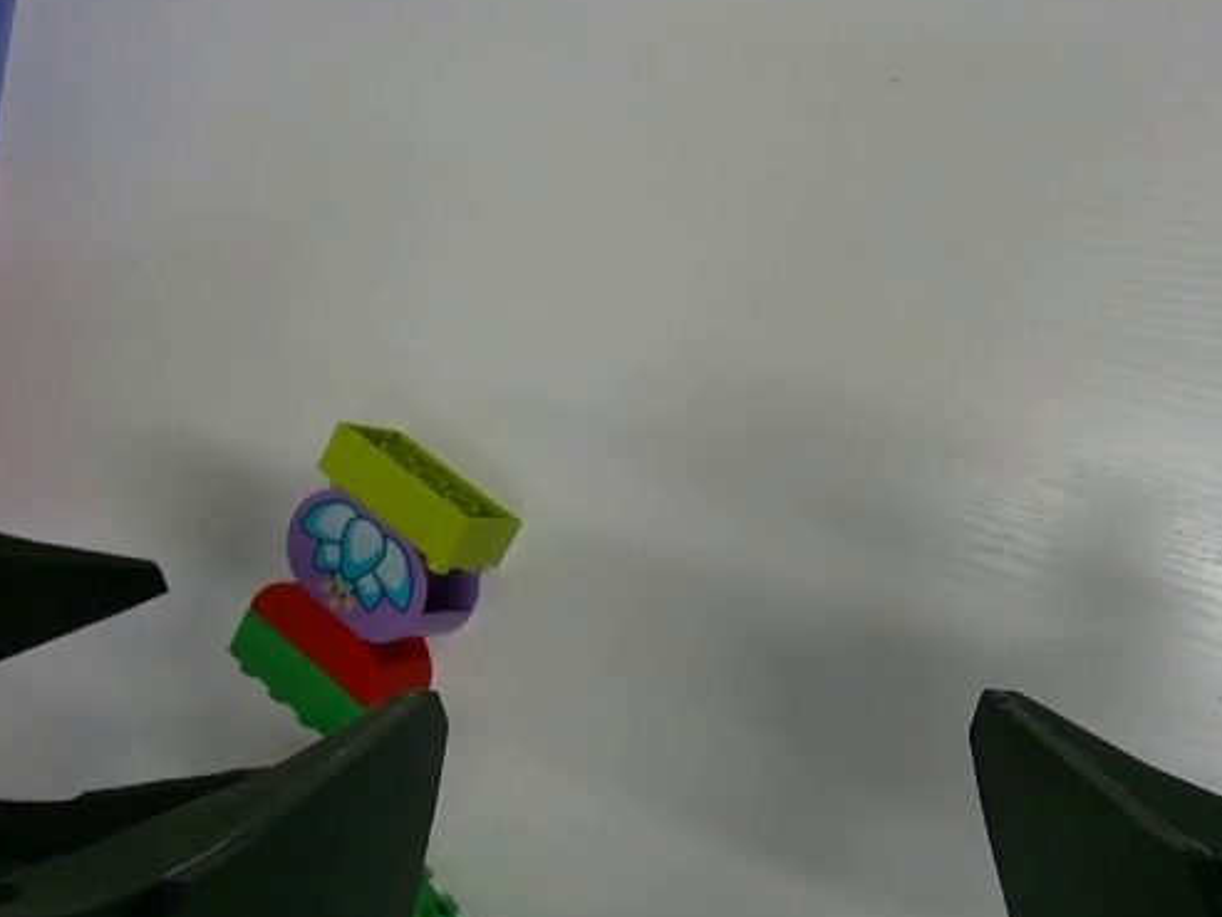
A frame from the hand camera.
For it to be horizontally centred in the picture, the multicoloured block at pixel <350, 558> would have to travel to the right.
To reach the horizontal middle of the picture, the green brick at pixel <268, 658> must slide right.
